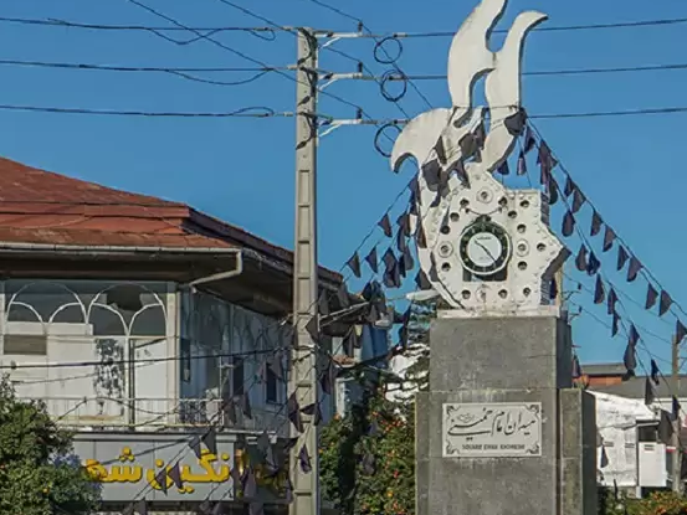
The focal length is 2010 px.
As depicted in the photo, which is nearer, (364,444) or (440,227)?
(440,227)

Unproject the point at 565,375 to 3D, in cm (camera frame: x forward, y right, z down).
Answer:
(2614, 289, 153)

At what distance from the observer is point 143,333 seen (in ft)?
145

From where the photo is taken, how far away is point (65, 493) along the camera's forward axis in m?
40.3

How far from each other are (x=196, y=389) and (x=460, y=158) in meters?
19.4

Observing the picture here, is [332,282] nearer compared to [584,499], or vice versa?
[584,499]

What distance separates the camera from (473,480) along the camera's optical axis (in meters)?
25.5

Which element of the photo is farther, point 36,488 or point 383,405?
point 383,405

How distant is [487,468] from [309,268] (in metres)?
7.74

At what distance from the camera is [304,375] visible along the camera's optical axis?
31293mm

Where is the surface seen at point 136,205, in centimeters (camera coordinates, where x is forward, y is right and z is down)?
(4574, -470, -118)

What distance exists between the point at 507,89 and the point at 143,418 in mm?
18784

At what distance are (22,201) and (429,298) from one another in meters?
20.0

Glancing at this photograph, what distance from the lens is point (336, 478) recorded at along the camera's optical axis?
4806cm

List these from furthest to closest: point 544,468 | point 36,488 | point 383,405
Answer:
point 383,405
point 36,488
point 544,468

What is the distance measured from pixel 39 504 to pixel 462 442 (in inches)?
641

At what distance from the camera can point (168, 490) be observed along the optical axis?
4313 centimetres

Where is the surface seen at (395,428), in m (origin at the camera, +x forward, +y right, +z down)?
(46.22, 1.20, 3.94)

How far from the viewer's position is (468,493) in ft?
83.7

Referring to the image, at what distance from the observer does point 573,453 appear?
999 inches

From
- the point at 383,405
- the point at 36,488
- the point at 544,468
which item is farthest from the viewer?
the point at 383,405

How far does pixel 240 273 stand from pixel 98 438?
4694mm

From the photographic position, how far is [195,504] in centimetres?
4366
